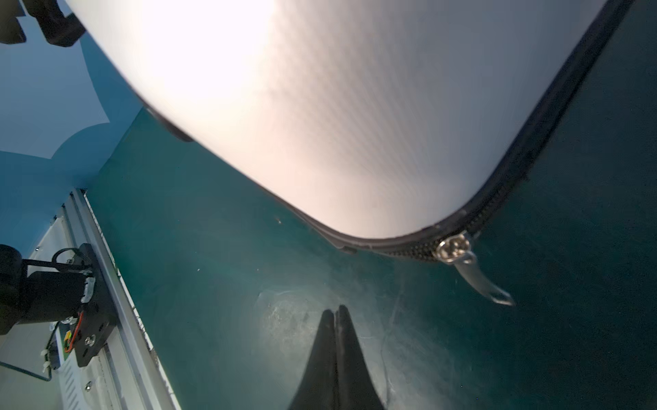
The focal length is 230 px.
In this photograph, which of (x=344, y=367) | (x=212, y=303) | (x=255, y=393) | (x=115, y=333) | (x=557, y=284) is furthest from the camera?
(x=115, y=333)

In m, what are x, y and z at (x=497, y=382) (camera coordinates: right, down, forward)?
(0.108, 0.113, 0.147)

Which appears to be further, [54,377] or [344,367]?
[54,377]

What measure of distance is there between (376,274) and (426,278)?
0.04 m

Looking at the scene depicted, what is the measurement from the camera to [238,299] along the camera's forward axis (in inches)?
9.87

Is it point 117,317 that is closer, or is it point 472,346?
point 472,346

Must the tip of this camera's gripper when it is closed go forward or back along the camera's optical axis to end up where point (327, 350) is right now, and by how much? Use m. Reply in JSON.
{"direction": "back", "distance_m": 0.025}

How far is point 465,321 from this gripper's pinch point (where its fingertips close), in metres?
0.12

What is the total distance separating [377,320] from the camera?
0.19 m

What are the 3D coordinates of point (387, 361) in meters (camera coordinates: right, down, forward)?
(0.045, 0.119, 0.175)

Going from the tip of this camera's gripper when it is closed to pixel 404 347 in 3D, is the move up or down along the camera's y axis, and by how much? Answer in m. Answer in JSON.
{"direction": "down", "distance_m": 0.058}

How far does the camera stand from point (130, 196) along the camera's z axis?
42.2 cm

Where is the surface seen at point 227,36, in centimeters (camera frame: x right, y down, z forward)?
(-2.0, -2.9, 4.4)

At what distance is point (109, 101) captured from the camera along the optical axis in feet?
1.69

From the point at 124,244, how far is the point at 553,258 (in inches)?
21.26

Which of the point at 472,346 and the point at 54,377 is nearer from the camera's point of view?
the point at 472,346

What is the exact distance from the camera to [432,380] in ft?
0.53

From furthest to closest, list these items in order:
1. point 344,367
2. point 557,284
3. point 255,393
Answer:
point 255,393 → point 557,284 → point 344,367

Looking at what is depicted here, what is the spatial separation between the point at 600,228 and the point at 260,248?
10.99 inches

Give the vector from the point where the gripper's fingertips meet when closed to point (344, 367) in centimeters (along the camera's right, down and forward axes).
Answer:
(0.5, -0.5, -3.0)

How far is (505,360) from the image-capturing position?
14.9 cm

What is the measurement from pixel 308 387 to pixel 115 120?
2.320 ft

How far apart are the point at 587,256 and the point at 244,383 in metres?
0.29

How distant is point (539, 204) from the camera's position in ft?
0.55

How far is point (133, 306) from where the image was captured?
1.054ft

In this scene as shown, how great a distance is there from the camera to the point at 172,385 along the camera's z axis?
25.2 centimetres

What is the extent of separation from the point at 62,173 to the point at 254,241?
0.57 m
